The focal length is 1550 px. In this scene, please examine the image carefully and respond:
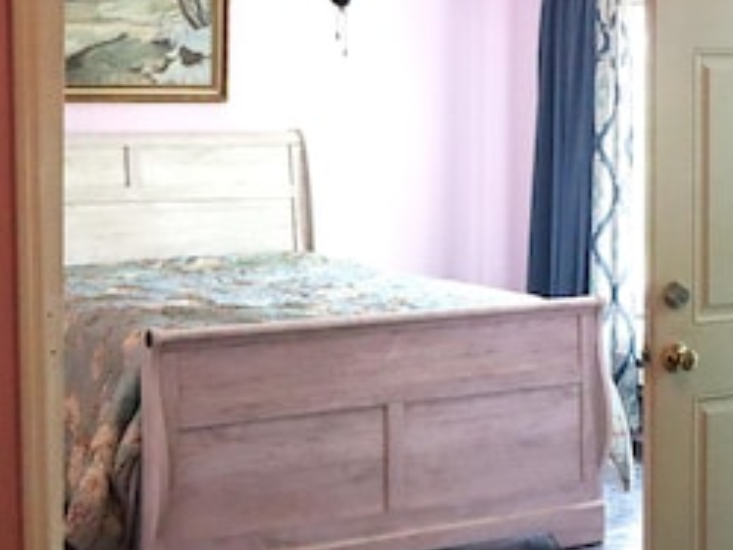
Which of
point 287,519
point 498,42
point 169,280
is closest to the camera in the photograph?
point 287,519

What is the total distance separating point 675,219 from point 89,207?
3.78 m

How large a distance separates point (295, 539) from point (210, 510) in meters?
0.28

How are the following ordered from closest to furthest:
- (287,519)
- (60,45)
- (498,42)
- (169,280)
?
(60,45)
(287,519)
(169,280)
(498,42)

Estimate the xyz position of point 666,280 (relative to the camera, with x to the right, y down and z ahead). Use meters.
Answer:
(0.65, 0.01, 3.31)

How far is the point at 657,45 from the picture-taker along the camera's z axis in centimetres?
324

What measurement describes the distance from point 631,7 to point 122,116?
224 centimetres

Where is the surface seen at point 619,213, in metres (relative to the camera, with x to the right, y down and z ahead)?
(1.09, -0.27, 6.64)

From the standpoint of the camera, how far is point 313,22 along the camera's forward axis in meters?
7.10

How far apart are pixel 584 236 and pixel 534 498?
6.69 ft

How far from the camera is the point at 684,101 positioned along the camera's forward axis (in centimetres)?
329

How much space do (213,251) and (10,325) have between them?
3.86 metres

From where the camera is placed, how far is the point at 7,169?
2967 millimetres

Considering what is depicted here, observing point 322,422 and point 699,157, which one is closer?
point 699,157

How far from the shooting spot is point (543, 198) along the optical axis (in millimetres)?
6971

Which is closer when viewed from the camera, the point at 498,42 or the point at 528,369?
the point at 528,369

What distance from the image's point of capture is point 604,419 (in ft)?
16.4

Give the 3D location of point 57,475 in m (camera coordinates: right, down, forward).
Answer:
(-0.59, 0.38, 3.09)

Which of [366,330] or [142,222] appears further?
[142,222]

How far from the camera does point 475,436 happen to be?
483 cm

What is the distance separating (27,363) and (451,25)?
4719 mm

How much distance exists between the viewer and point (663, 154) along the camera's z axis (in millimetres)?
3280

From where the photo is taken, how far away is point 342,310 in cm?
510
